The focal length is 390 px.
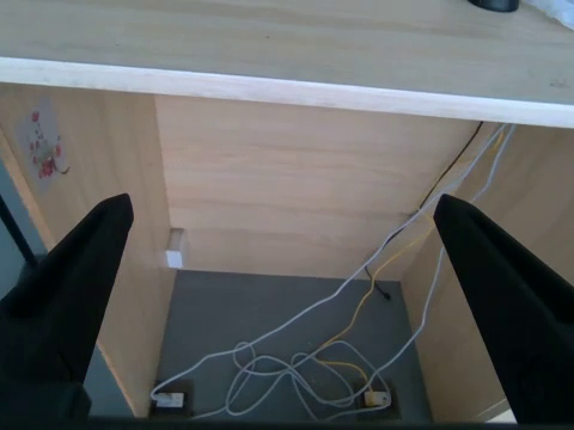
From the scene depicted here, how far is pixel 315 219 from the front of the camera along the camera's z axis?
1116 millimetres

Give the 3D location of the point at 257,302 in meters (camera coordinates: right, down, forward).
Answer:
(-0.089, 0.274, 1.234)

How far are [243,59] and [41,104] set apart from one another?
0.23 m

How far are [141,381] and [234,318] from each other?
1.183ft

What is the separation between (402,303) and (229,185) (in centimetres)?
68.5

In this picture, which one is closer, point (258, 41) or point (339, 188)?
point (258, 41)

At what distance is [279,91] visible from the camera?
0.852 feet

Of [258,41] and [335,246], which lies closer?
[258,41]

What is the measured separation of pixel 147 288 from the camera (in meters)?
0.87

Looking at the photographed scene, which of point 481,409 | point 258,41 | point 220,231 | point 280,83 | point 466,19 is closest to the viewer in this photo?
point 280,83

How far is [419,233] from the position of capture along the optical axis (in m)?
1.17

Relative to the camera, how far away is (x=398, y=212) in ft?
3.63

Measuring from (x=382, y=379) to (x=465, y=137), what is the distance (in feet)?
2.22

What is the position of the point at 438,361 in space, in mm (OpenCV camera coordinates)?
(402, 392, 1092)

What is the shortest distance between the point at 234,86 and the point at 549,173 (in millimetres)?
727

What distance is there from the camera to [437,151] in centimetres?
96.0

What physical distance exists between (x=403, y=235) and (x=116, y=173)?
32.75 inches

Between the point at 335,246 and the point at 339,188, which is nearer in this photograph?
the point at 339,188

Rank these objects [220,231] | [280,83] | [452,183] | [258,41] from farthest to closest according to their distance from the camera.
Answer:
1. [220,231]
2. [452,183]
3. [258,41]
4. [280,83]

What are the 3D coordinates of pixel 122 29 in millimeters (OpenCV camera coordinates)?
(-121, -137, 291)

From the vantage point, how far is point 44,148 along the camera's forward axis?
0.38 meters

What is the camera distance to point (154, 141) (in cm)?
85.4

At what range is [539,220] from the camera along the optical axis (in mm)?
785
